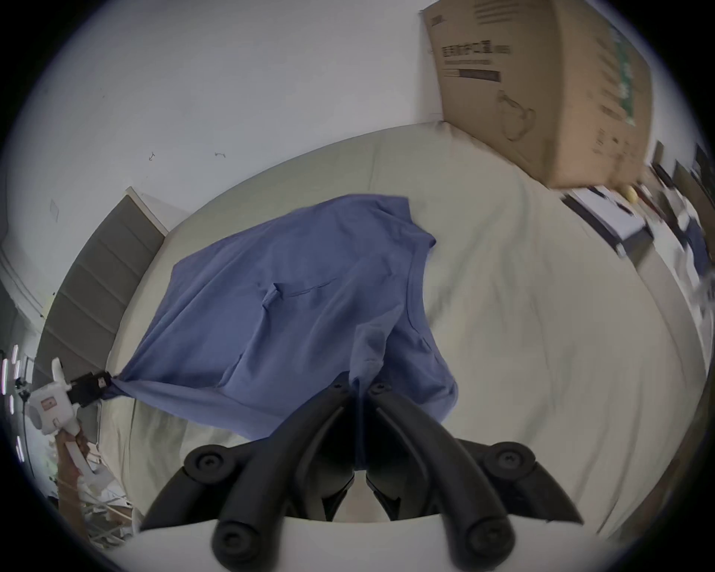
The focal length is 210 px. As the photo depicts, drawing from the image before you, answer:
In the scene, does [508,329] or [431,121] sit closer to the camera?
[508,329]

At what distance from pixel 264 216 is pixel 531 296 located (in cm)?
53.7

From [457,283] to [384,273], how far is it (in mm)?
87

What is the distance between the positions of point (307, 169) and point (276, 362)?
566mm

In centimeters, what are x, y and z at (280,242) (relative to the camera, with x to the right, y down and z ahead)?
(-13.3, -7.5, 34.6)

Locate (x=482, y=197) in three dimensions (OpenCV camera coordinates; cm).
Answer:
(21.3, -15.2, 30.1)

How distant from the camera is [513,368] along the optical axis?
156 millimetres

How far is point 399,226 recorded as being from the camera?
0.953ft

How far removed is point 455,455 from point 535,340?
0.631 feet

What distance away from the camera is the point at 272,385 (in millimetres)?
204

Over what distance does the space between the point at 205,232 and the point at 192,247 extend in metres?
0.063

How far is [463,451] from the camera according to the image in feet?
0.152

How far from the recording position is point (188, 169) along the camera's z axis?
0.675 meters

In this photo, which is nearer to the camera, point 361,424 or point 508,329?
point 361,424

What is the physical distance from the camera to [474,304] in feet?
0.675

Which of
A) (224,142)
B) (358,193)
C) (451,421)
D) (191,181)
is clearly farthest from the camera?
(191,181)

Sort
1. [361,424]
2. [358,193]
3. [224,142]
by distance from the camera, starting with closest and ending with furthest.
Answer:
1. [361,424]
2. [358,193]
3. [224,142]

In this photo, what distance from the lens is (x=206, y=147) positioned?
624 millimetres

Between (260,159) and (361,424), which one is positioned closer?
(361,424)

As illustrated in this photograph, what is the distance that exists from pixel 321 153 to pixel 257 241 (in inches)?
18.75

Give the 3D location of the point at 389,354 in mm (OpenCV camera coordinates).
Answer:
(30, 63, 190)

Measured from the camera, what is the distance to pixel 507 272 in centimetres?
21.4

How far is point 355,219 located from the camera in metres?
0.322
